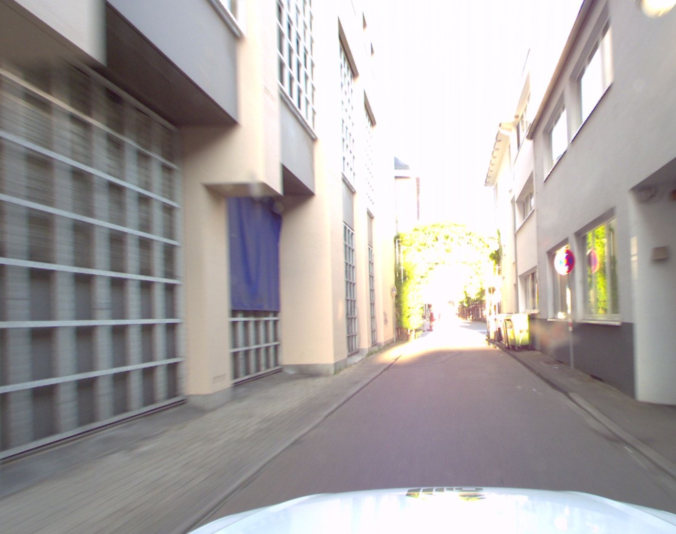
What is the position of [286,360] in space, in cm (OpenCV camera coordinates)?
(-120, 236, 1236)

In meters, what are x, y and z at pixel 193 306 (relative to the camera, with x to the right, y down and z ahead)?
(-2.21, 0.66, 8.22)

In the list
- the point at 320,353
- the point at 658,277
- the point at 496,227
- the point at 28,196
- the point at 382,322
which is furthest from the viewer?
the point at 496,227

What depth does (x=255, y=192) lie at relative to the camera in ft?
28.9

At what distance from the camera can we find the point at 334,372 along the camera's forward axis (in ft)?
39.4

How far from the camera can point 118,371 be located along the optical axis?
6585 mm

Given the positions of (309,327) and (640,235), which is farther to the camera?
(309,327)

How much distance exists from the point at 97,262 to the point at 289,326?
241 inches

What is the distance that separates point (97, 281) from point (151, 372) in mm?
1623

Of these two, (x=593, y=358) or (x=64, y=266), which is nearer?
(x=64, y=266)

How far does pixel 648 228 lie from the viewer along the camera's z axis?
21.6 ft

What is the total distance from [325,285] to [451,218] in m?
16.9

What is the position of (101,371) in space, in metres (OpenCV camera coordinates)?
(-2.75, 1.29, 6.35)

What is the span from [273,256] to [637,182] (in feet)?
27.2

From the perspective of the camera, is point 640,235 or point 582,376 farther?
point 582,376

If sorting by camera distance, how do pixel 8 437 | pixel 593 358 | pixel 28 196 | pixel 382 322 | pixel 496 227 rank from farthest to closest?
pixel 496 227
pixel 382 322
pixel 593 358
pixel 28 196
pixel 8 437

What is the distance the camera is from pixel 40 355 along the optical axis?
5.73 metres

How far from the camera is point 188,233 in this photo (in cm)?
833

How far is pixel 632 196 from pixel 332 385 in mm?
6735

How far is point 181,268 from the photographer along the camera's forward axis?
8220 mm

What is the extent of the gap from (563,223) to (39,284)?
1028 centimetres

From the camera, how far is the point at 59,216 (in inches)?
237

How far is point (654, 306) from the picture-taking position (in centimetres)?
641
